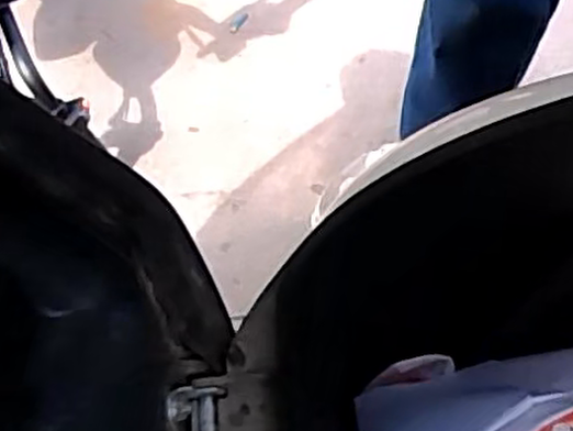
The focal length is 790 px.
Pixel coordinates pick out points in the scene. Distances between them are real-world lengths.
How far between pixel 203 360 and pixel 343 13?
930mm

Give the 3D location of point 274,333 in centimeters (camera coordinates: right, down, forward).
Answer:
(-0.6, 6.2, 41.7)

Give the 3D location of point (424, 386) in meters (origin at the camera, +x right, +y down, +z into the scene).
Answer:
(0.101, 0.125, 0.578)

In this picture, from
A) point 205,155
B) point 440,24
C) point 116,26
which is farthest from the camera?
point 116,26

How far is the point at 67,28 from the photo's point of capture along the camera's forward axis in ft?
4.251

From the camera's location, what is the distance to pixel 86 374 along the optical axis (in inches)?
15.14

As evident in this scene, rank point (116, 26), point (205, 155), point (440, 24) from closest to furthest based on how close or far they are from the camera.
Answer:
point (440, 24), point (205, 155), point (116, 26)

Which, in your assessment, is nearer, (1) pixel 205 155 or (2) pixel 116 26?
(1) pixel 205 155

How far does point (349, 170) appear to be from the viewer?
1100mm

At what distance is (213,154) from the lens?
116.2 cm

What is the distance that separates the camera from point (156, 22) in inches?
50.19

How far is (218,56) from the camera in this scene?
1.237 m

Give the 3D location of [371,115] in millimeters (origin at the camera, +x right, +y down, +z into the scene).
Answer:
(125, -146, 1155)

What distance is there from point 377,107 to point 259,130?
177 millimetres

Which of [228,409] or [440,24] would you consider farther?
[440,24]

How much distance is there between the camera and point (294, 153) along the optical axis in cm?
115.6

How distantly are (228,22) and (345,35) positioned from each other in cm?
18.7

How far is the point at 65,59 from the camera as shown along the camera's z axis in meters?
1.246

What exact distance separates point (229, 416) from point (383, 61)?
86.5cm

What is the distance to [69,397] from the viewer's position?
373 millimetres

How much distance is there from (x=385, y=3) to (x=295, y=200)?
0.371 metres

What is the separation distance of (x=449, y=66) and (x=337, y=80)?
1.227ft

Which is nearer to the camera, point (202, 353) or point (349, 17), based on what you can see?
point (202, 353)
